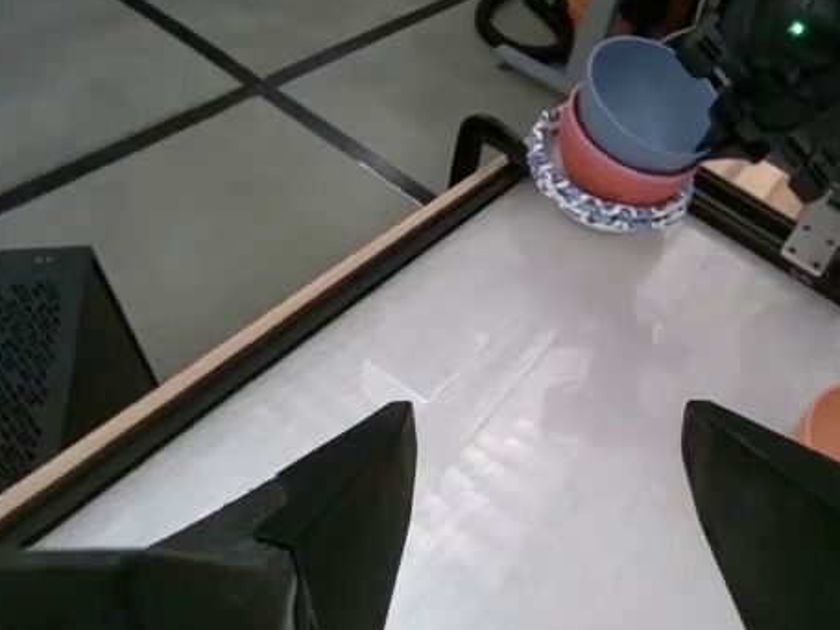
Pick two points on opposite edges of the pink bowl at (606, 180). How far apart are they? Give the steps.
True size ≈ 13.4 cm
Edges: (560, 125), (668, 199)
Size in pixels = √((668 − 560)² + (199 − 125)²) = 131 px
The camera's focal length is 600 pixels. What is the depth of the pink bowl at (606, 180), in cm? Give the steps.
Depth = focal length × true size / size in pixels = 600 × 13.4 / 131 = 61.4 cm
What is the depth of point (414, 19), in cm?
265.1
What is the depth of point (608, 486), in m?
0.482
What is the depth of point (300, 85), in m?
2.184
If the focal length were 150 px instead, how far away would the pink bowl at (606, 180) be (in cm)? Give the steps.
Depth = focal length × true size / size in pixels = 150 × 13.4 / 131 = 15.3 cm
